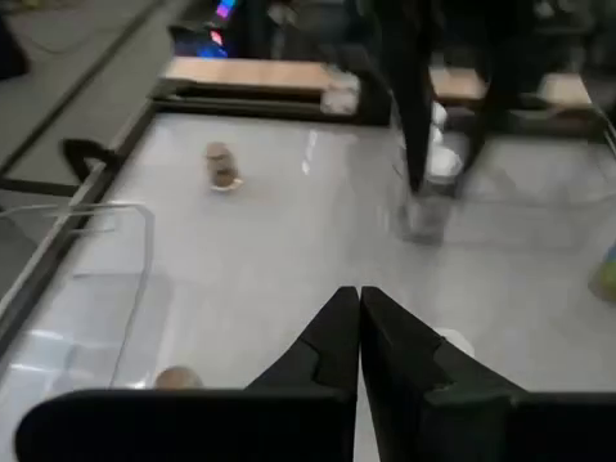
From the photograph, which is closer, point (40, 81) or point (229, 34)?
point (229, 34)

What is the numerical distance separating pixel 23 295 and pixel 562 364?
23.23 inches

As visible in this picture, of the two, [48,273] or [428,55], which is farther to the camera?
[48,273]

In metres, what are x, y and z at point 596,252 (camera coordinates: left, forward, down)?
(-0.353, 0.493, 0.027)

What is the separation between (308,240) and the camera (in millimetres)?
530

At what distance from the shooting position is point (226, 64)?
813mm

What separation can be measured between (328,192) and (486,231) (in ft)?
0.705

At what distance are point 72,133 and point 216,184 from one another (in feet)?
6.595

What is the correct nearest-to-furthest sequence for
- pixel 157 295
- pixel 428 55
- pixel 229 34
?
pixel 428 55, pixel 157 295, pixel 229 34

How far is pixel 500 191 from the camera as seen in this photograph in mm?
567

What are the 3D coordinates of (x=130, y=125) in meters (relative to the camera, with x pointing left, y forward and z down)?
(0.284, 0.677, -0.169)

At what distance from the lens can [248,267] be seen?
0.508 meters

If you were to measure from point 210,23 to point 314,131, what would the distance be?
1285mm

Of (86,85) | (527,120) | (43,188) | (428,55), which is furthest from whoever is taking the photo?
(86,85)

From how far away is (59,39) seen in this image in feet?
9.670

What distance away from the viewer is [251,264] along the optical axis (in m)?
0.511

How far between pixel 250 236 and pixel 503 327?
0.318m

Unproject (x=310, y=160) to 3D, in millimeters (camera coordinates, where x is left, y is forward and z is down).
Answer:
(-5, 629, -106)

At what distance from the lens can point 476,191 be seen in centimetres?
57.1

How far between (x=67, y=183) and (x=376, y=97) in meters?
1.785

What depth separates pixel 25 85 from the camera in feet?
8.435

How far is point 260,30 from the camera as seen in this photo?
1.757 meters

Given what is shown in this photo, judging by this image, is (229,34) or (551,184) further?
(229,34)
